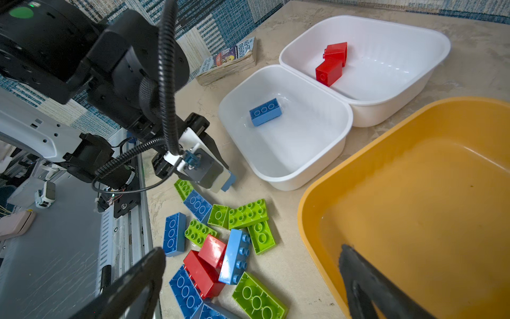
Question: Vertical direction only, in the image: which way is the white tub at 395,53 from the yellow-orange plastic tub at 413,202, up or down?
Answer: up

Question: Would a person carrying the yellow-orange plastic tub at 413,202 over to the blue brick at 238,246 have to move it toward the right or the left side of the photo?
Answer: left

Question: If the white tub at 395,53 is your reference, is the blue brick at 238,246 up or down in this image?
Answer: down

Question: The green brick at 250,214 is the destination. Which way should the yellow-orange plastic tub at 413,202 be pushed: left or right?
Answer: left

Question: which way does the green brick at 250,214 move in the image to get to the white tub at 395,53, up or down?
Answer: up

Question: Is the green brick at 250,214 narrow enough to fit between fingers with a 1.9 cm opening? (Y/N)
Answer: N

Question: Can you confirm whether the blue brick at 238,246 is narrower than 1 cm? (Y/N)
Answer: N

